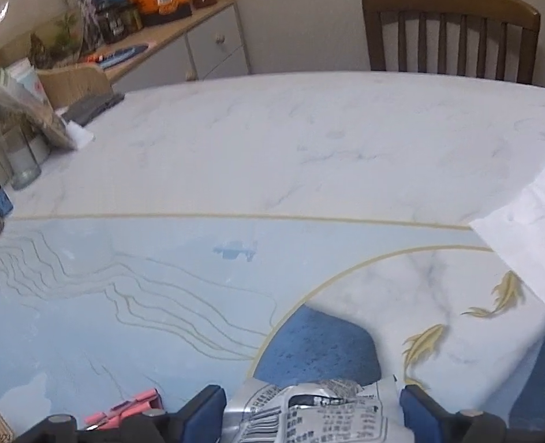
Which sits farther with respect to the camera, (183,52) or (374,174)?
(183,52)

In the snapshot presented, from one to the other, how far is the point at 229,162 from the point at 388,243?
19.3 centimetres

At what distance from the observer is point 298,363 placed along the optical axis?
0.235 meters

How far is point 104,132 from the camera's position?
0.575 metres

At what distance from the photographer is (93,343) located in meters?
0.278

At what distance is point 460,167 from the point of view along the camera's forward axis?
0.349 meters

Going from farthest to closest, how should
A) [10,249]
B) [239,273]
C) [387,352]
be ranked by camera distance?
[10,249], [239,273], [387,352]

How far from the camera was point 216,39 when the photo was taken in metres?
1.051

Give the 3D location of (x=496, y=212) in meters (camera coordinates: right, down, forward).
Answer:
(0.168, -0.011, 0.296)

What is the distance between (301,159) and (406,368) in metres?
0.234

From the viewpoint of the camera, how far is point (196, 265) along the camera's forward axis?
1.040 feet

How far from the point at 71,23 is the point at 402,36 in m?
0.825

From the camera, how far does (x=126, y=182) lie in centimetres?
44.0

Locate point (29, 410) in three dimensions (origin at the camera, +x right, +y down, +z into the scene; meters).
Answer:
(-0.173, 0.121, 0.243)

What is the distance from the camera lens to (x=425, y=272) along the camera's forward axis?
10.54 inches

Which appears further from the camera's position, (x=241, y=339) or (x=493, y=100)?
(x=493, y=100)

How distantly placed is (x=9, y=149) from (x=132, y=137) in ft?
0.568

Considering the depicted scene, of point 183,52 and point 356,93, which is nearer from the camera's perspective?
point 356,93

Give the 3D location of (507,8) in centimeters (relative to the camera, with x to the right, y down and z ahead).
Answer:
(53.1, -53.5, 82.5)

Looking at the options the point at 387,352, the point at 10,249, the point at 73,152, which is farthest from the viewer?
the point at 73,152

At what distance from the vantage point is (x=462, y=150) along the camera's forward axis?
0.370 m

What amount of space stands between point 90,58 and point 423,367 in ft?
3.303

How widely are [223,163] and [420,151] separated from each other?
0.615 ft
